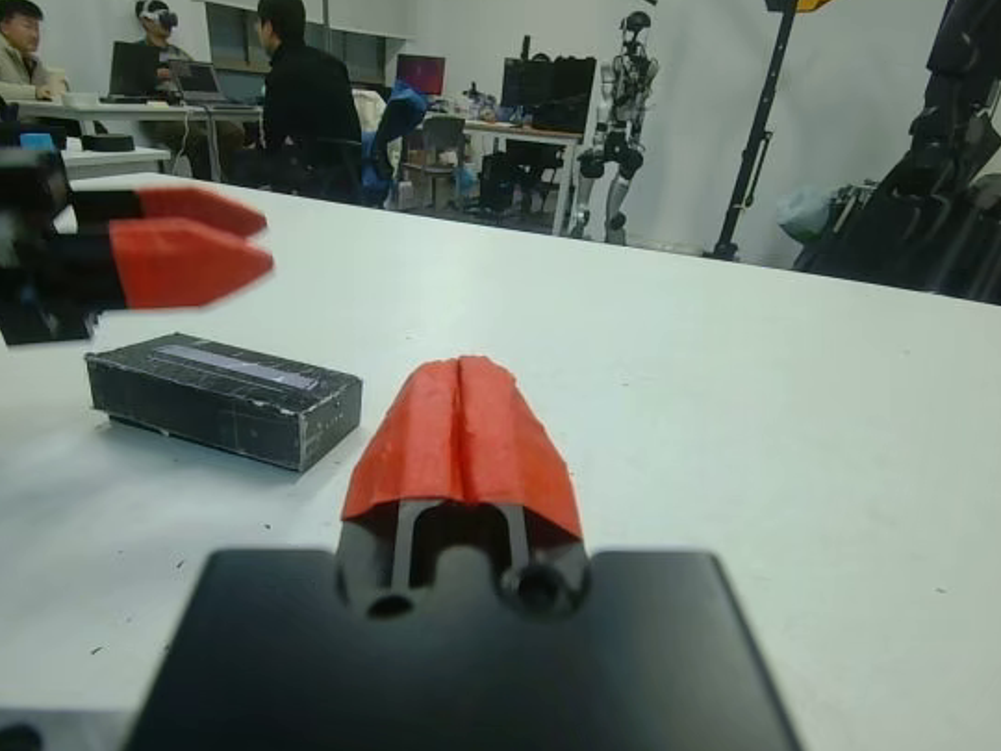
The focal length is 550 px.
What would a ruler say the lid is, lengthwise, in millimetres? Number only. 121
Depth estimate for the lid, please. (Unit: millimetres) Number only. 232
